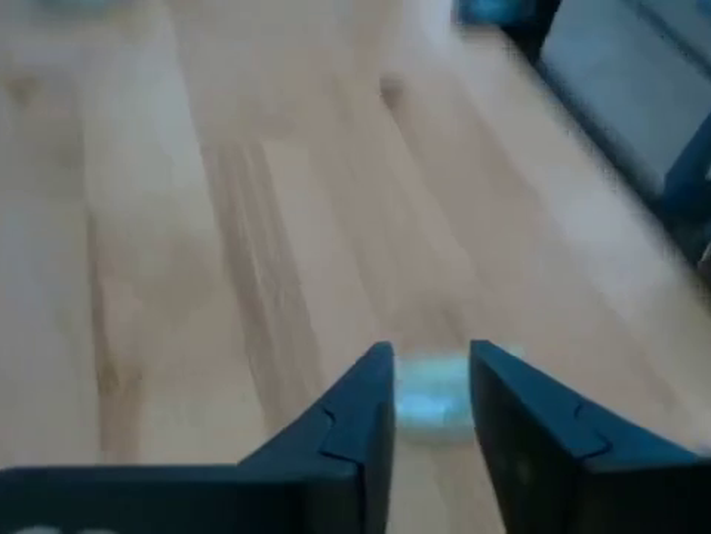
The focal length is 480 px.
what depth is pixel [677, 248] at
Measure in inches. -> 8.6 in
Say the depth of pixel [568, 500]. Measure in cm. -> 5.9 cm
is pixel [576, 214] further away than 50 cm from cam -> nope
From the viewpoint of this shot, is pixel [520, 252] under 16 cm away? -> nope
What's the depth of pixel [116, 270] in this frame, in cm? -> 19.2 cm
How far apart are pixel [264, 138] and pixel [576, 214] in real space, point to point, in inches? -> 6.2 in
